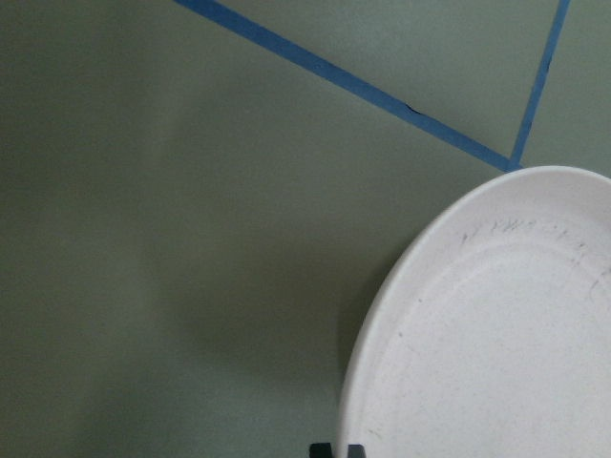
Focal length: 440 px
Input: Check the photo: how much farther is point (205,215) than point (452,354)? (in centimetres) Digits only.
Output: 4.9
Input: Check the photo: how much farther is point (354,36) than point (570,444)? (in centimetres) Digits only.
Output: 4.6
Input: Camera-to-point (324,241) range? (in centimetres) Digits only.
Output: 27.2
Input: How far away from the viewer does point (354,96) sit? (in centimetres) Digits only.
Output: 26.8
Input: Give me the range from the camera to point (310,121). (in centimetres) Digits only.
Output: 25.9
